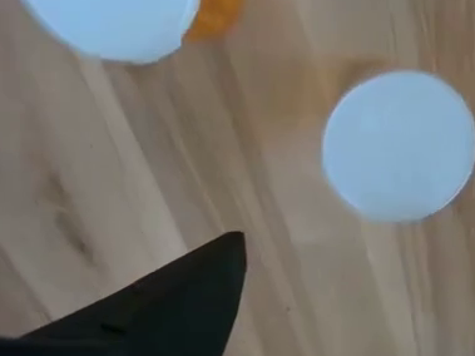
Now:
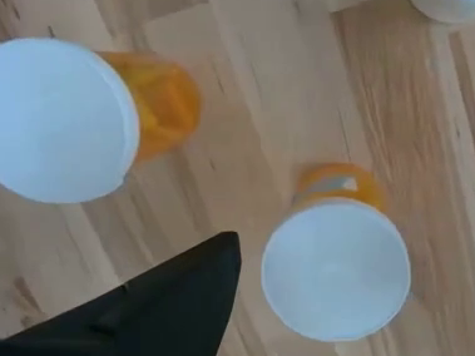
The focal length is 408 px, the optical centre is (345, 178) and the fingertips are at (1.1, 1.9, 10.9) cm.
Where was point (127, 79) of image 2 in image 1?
out of view
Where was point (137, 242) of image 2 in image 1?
[173, 138]
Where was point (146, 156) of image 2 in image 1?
[192, 35]
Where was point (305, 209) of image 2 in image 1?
[367, 80]
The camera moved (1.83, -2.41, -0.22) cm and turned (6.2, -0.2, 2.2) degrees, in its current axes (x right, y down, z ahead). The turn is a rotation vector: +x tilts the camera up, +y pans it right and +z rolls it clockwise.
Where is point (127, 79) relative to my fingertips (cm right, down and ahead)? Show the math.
Match in image 1: out of view, so can't triangulate
Depth by eye ≈ 12.1 cm
Right of the camera = (x − centre x) × depth ÷ focal length = (127 − 345) × 12.1 ÷ 408 = -6.5 cm
Down from the camera = (y − centre y) × depth ÷ focal length = (79 − 178) × 12.1 ÷ 408 = -2.9 cm
From the fingertips = (right, down, depth) − fingertips = (-6.5, -2.9, 12.1) − (1.1, 1.9, 10.9) = (-7.6, -4.8, 1.2) cm
Would the fingertips close on that exact spot? no
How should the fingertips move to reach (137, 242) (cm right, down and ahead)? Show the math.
Match in image 1: (173, 138)
Lens distortion: small
With the camera's turn undone = (173, 138) rotated by (-6.2, 0.2, -2.2) degrees = (175, 189)
Disparity in y = 189 − 242 = -53 px
Pixels from centre = 189 − 178 = 11 px
Depth = (focal length × move down − pixels from centre × move ahead) ÷ disparity = (408 × (-2.41) − 11 × (-0.22)) ÷ (-53) = (-983.28 − (-2.42)) ÷ (-53) = -980.86 ÷ (-53) = 18.5 cm
Right of the camera ≈ -9.6 cm
Down from the camera ≈ 2.9 cm
From the fingertips = (right, down, depth) − fingertips = (-9.6, 2.9, 18.5) − (1.1, 1.9, 10.9) = (-10.7, 1.0, 7.6) cm
Would the fingertips close on that exact spot? no
